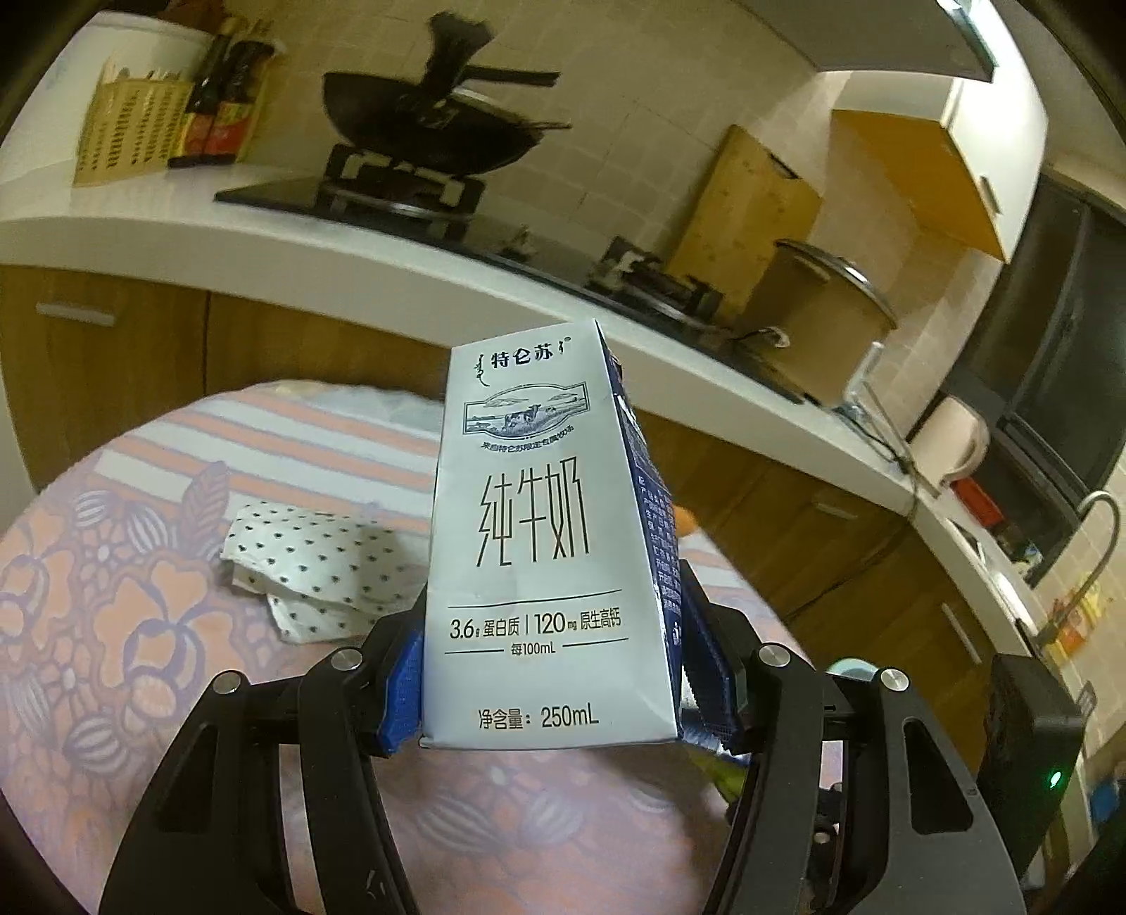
how far is the wok from the camera along each axis (x right, y down, z forward)? give three numbers in centimeters. (-14.3, -35.4, 34.3)
